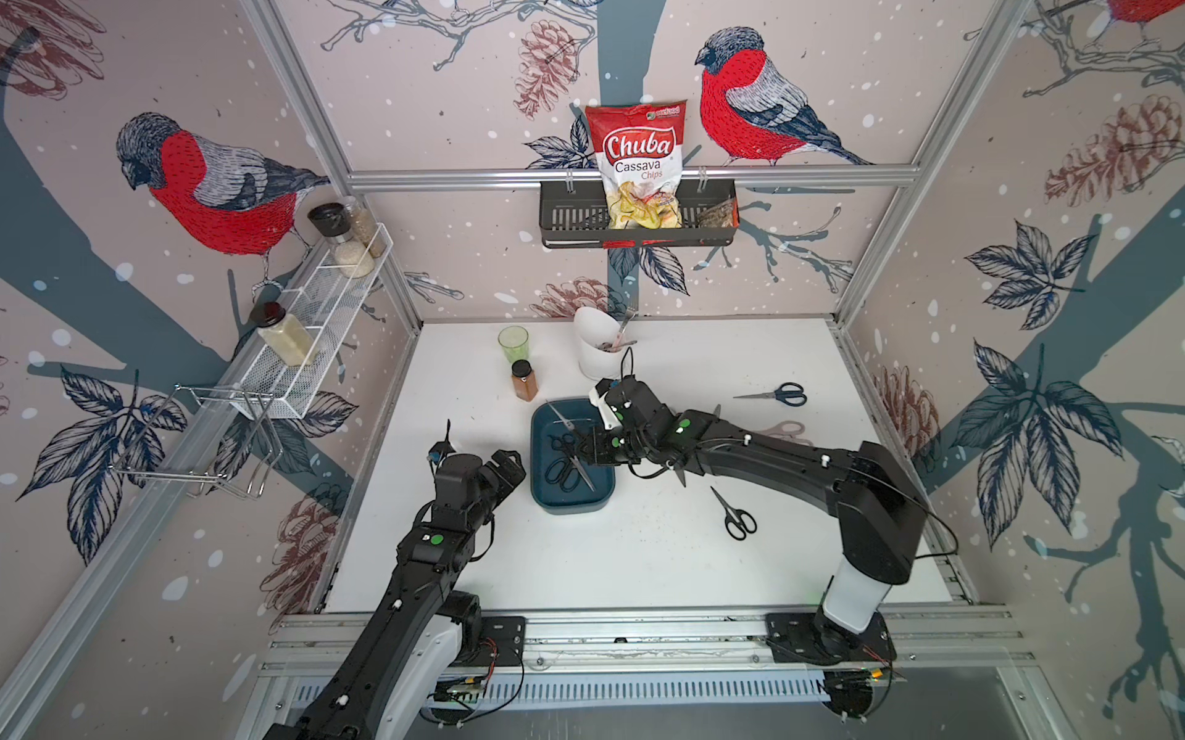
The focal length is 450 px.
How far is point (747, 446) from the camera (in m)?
0.557
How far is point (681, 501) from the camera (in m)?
0.907
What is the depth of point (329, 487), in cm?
91.2
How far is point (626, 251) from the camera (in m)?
1.135
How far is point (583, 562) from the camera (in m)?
0.836
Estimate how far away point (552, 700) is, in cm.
70.6
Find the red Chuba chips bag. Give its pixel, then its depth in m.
(641, 169), 0.839 m
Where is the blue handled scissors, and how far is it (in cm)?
(792, 393), 107.0 cm
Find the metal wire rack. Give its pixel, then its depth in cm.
(210, 439), 59.7 cm
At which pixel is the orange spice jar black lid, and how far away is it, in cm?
(526, 386), 102.8 cm
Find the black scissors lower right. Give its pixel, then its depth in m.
(739, 522), 0.870 m
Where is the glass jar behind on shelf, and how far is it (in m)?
(364, 225), 0.862 m
